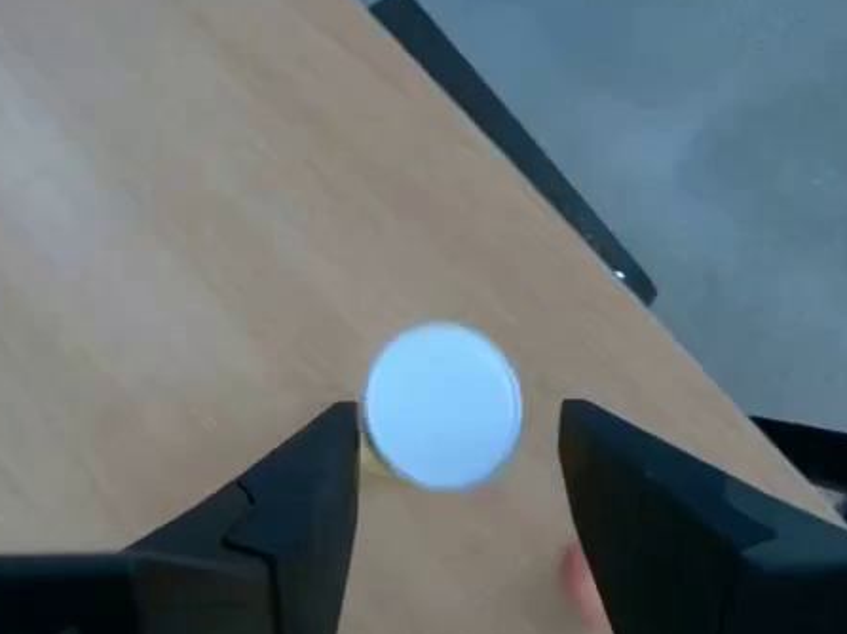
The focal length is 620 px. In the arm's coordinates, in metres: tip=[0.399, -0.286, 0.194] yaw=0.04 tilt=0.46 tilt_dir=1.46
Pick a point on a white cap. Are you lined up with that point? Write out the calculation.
White cap: pixel (451, 452)
Spot straight below the gripper: (469, 425)
Offset right in the picture ≈ -0.005 m
Offset up in the picture ≈ -0.004 m
Picture right, in the arm's axes = (cos(yaw), sin(yaw)) = (cos(0.04), sin(0.04)) = (0.999, 0.040)
Picture up, in the arm's axes = (-sin(yaw), cos(yaw)) = (-0.040, 0.999)
Move = offset right × picture right + offset up × picture up = -0.005 × (0.999, 0.040) + (-0.004) × (-0.040, 0.999) = (-0.005, -0.004) m
Target = tip + move = (0.399, -0.286) + (-0.005, -0.004) = (0.394, -0.290) m
Length of the move = √((-0.005)² + (-0.004)²) = 0.006 m
Lined up (within 0.02 m)? 0.006 < 0.02, so yes
